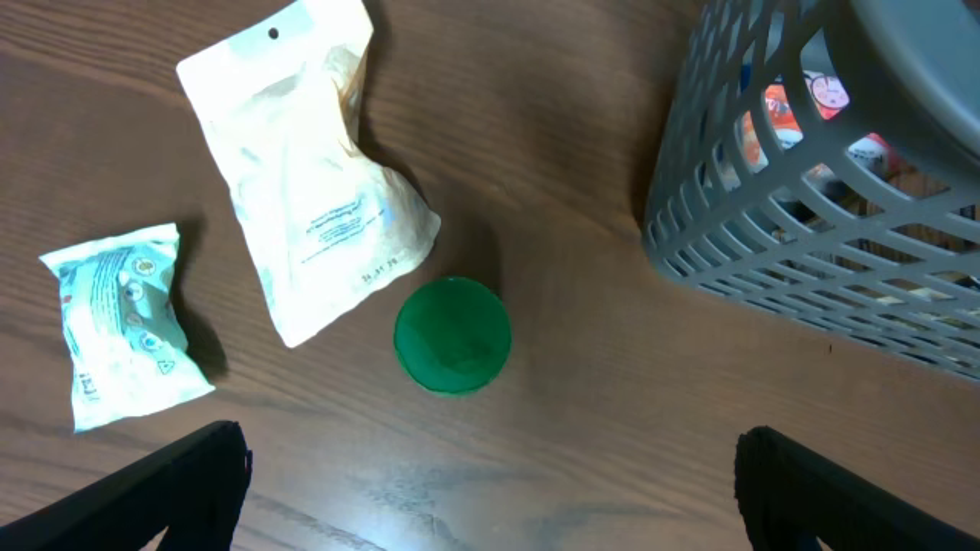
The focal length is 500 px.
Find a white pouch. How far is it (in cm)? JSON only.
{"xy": [138, 375], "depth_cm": 29.7}
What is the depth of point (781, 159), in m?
0.172
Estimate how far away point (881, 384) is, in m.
0.374
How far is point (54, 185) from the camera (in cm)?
35.4
